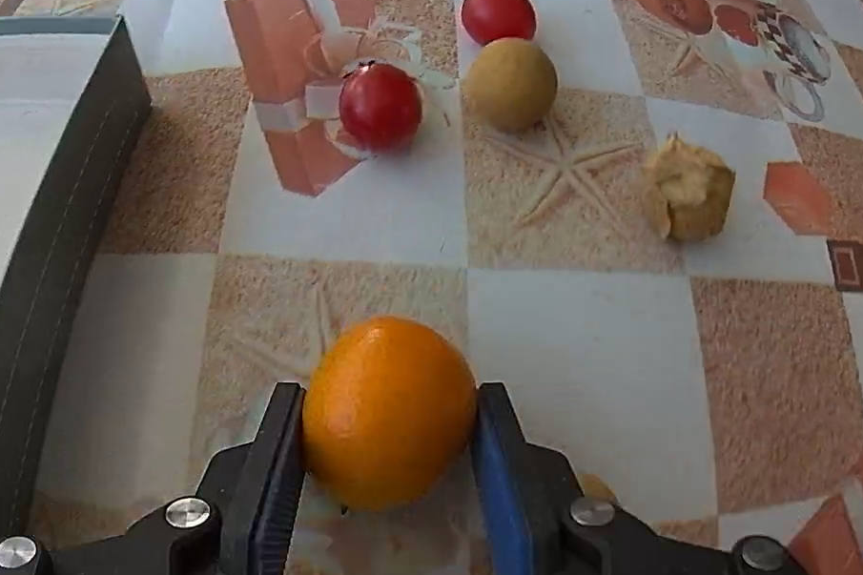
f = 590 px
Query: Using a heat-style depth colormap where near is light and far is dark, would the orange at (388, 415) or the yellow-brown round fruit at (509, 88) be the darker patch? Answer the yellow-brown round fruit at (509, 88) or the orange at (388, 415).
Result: the yellow-brown round fruit
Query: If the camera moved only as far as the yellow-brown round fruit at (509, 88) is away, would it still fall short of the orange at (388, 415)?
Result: no
